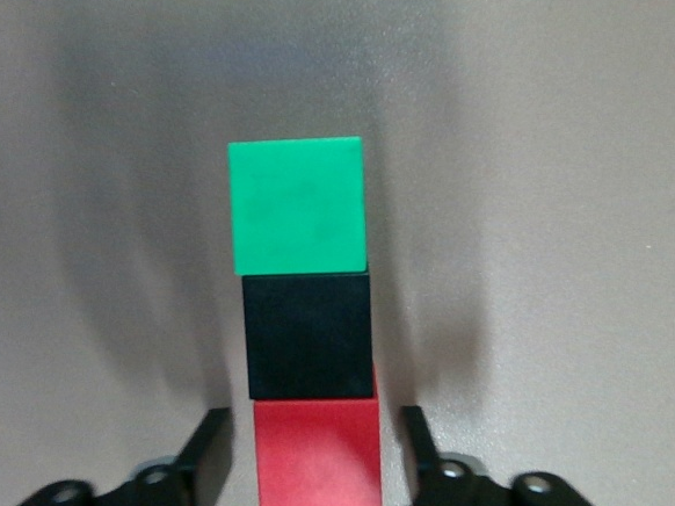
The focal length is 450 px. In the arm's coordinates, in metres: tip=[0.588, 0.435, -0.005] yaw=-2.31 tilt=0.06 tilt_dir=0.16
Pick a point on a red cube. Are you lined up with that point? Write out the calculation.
Red cube: pixel (318, 457)
Going straight down, the gripper lands at: (315, 426)
Offset right in the picture ~ 0.005 m
Offset up in the picture ~ 0.012 m (measured in the arm's xy plane; from this camera angle, the point appears below the landing spot)
Picture right, in the arm's axes = (cos(yaw), sin(yaw)) = (cos(-2.31), sin(-2.31)) = (-0.674, -0.739)
Picture up, in the arm's axes = (-sin(yaw), cos(yaw)) = (0.739, -0.674)
Move = offset right * picture right + offset up * picture up = 0.005 * (-0.674, -0.739) + 0.012 * (0.739, -0.674) = (0.005, -0.012) m
Goal = tip + move = (0.588, 0.435) + (0.005, -0.012) = (0.593, 0.423) m
Distance to move = sqrt(0.005**2 + (-0.012)**2) = 0.013 m
Lined up (within 0.02 m)? 0.013 < 0.02, so yes
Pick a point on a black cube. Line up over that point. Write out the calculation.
Black cube: pixel (309, 334)
Going straight down, the gripper lands at: (315, 426)
Offset right in the picture ~ 0.004 m
Offset up in the picture ~ 0.044 m
Picture right, in the arm's axes = (cos(yaw), sin(yaw)) = (cos(-2.31), sin(-2.31)) = (-0.674, -0.739)
Picture up, in the arm's axes = (-sin(yaw), cos(yaw)) = (0.739, -0.674)
Move = offset right * picture right + offset up * picture up = 0.004 * (-0.674, -0.739) + 0.044 * (0.739, -0.674) = (0.030, -0.033) m
Goal = tip + move = (0.588, 0.435) + (0.030, -0.033) = (0.618, 0.402) m
Distance to move = sqrt(0.030**2 + (-0.033)**2) = 0.045 m
Already lined up (within 0.02 m)? 0.045 >= 0.02, so no
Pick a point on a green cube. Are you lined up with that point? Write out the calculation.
Green cube: pixel (297, 205)
Going straight down, the gripper lands at: (315, 426)
Offset right in the picture ~ 0.001 m
Offset up in the picture ~ 0.077 m
Picture right, in the arm's axes = (cos(yaw), sin(yaw)) = (cos(-2.31), sin(-2.31)) = (-0.674, -0.739)
Picture up, in the arm's axes = (-sin(yaw), cos(yaw)) = (0.739, -0.674)
Move = offset right * picture right + offset up * picture up = 0.001 * (-0.674, -0.739) + 0.077 * (0.739, -0.674) = (0.056, -0.053) m
Goal = tip + move = (0.588, 0.435) + (0.056, -0.053) = (0.644, 0.382) m
Distance to move = sqrt(0.056**2 + (-0.053)**2) = 0.077 m
Lined up (within 0.02 m)? 0.077 >= 0.02, so no
